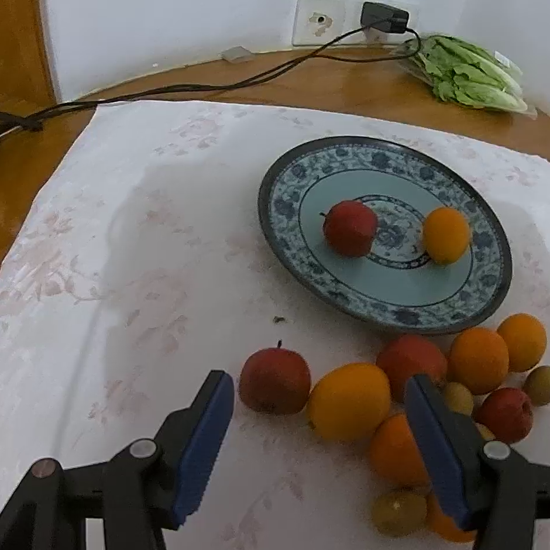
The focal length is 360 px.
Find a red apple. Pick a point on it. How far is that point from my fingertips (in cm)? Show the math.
Where the fingertips would meet: pixel (316, 380), depth ≈ 13.1 cm
Red apple: pixel (275, 380), depth ≈ 14.1 cm
Ahead = object depth - fingertip depth = 14.1 - 13.1 = 1.0 cm
Right of the fingertips ≈ -1.7 cm
Down from the fingertips ≈ 0.3 cm
Total distance = √(ahead² + right² + down²) = √(1.0² + (-1.7)² + 0.3²) = 2.0 cm
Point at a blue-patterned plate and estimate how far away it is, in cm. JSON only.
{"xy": [484, 250], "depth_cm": 23.6}
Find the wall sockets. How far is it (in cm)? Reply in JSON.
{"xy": [320, 20], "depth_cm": 42.1}
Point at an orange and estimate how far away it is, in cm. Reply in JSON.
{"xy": [444, 235], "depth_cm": 20.8}
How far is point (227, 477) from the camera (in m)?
0.137
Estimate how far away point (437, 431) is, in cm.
8.5
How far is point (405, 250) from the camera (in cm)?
22.7
